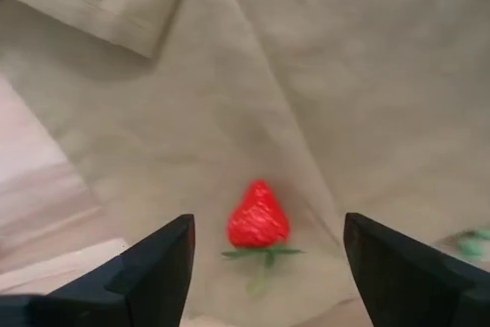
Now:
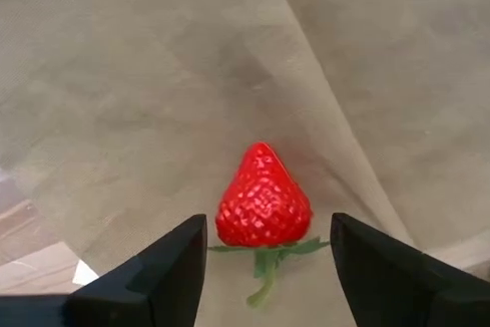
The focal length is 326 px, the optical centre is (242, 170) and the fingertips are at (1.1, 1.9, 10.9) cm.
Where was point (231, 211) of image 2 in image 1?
[237, 222]
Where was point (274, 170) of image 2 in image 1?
[267, 198]
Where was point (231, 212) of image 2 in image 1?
[237, 223]
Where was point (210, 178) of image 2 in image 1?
[226, 200]
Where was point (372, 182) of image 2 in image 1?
[333, 212]
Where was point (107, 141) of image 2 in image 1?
[160, 171]
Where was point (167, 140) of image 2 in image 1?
[201, 173]
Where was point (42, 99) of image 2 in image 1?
[121, 141]
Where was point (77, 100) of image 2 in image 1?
[142, 143]
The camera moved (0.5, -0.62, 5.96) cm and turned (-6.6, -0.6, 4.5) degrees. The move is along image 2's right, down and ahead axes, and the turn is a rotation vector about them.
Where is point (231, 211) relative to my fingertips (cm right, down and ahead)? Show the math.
In image 1: (237, 222)
Lens distortion: small
Without the rotation = (237, 222) rotated by (6.6, 0.6, -4.5) degrees = (243, 184)
Disparity in y = 184 - 211 = -27 px
Pixels from centre = 184 - 170 = 14 px
Depth = (focal length × move down - pixels from centre × move ahead) / disparity = (326 × (-0.62) - 14 × 5.96) / (-27) = (-202.12 - 83.44) / (-27) = -285.56 / (-27) = 10.6 cm
Right of the camera = (x - centre x) × depth / focal length = (231 - 242) × 10.6 / 326 = -0.4 cm
Down from the camera = (y - centre y) × depth / focal length = (211 - 170) × 10.6 / 326 = 1.3 cm
From the fingertips = (right, down, depth) - fingertips = (-0.4, 1.3, 10.6) - (1.1, 1.9, 10.9) = (-1.5, -0.6, -0.3) cm
If I closed now, would that point be between the fingertips? yes
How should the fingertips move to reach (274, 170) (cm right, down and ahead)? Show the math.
In image 1: (267, 198)
Lens distortion: small
Without the rotation = (267, 198) rotated by (6.6, 0.6, -4.5) degrees = (271, 158)
Disparity in y = 158 - 170 = -12 px
Pixels from centre = 158 - 170 = -12 px
Depth = (focal length × move down - pixels from centre × move ahead) / disparity = (326 × (-0.62) - (-12) × 5.96) / (-12) = (-202.12 - (-71.52)) / (-12) = -130.6 / (-12) = 10.9 cm
Right of the camera = (x - centre x) × depth / focal length = (274 - 242) × 10.9 / 326 = 1.1 cm
Down from the camera = (y - centre y) × depth / focal length = (170 - 170) × 10.9 / 326 = 0.0 cm
From the fingertips = (right, down, depth) - fingertips = (1.1, 0.0, 10.9) - (1.1, 1.9, 10.9) = (0.0, -1.9, 0.0) cm
If I closed now, would that point be between the fingertips? maybe
